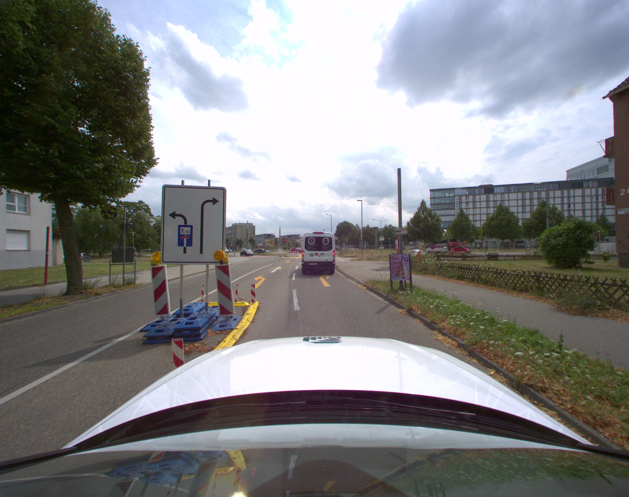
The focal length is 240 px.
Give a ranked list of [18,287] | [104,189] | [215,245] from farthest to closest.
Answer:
1. [18,287]
2. [104,189]
3. [215,245]

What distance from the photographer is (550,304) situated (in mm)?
5324

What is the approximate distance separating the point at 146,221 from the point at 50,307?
183 ft

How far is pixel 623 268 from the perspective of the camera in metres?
11.8

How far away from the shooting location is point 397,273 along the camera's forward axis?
762cm

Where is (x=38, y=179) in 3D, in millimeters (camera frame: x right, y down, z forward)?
(-9527, -2253, 7996)

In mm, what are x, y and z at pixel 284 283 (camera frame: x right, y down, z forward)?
(-1512, 1588, 10402)

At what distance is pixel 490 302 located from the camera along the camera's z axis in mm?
5971

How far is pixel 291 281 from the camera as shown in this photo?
10.9 metres

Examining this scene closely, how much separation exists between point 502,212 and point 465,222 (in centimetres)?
969

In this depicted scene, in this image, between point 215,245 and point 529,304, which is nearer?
point 215,245

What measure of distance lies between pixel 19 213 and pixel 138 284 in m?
16.1

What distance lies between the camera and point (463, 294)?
23.2ft

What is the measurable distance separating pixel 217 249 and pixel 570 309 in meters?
7.47

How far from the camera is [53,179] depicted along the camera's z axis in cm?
705

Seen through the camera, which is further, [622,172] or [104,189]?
[622,172]

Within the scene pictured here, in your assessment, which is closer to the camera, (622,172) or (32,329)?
(32,329)

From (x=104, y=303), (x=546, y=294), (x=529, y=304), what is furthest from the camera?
(x=104, y=303)

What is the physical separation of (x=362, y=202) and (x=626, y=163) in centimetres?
1925

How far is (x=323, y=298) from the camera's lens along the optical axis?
7360mm

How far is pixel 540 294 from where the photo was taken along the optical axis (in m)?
6.32

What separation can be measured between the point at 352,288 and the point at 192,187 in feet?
20.5

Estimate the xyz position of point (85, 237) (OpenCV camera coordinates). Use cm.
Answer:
(-4659, -190, 4702)
